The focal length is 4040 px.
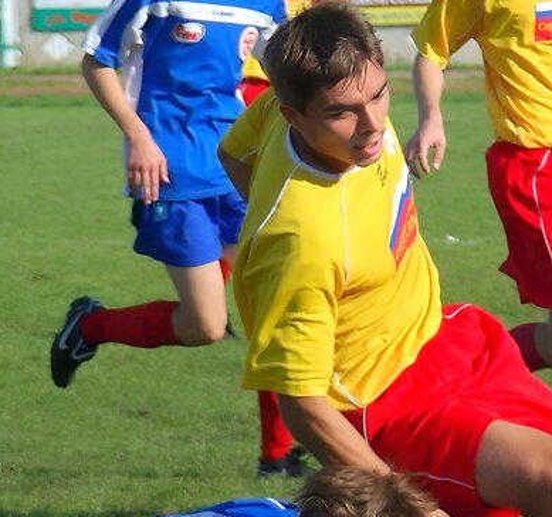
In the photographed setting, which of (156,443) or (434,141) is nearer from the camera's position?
(434,141)

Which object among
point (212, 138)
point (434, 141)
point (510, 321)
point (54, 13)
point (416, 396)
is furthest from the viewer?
point (54, 13)

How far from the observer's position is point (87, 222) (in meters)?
27.4

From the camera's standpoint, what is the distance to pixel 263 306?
27.6 ft

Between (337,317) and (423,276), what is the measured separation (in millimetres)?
585

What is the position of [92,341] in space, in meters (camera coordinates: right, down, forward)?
(-0.69, 0.31, 15.32)

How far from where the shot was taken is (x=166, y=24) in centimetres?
1487

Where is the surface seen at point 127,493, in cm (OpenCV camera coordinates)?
(-50, 79, 1360)

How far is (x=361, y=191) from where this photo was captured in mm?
8576

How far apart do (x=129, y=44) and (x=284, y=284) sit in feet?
21.5

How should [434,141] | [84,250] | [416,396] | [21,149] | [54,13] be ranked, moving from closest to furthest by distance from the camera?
[416,396] → [434,141] → [84,250] → [21,149] → [54,13]

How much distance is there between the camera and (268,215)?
8.41m

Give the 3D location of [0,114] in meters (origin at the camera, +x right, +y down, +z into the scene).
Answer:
(-2.88, -1.51, 42.35)

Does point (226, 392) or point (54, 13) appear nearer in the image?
point (226, 392)

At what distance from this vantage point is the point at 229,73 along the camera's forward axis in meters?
15.2

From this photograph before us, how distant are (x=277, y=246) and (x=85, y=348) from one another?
7023mm

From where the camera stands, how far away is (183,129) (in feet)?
49.5

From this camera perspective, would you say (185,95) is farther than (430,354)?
Yes

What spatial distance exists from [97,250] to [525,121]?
38.1ft

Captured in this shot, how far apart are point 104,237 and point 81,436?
10.5m

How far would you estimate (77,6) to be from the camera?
51704mm

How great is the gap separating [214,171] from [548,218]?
2053 mm

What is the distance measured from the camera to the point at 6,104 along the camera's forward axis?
44.7 meters
